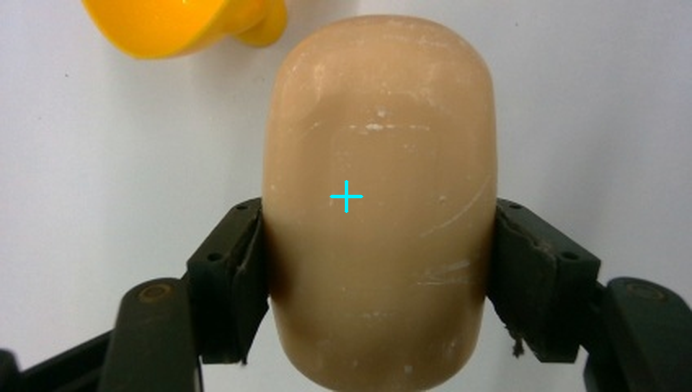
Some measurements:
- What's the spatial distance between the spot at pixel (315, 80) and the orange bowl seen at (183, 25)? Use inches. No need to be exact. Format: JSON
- {"answer_in": 3}
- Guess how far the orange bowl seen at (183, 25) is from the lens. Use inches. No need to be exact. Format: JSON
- {"answer_in": 5}
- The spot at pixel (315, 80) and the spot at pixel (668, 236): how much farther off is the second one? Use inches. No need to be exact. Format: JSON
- {"answer_in": 3}
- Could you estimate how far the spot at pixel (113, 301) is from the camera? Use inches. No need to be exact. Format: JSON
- {"answer_in": 8}
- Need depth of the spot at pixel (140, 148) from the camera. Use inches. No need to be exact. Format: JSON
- {"answer_in": 7}
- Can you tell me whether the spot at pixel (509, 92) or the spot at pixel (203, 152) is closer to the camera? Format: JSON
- {"answer": "spot at pixel (509, 92)"}
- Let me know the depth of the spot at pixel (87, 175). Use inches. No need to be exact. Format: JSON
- {"answer_in": 8}
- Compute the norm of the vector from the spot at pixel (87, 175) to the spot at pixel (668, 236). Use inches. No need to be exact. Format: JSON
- {"answer_in": 11}
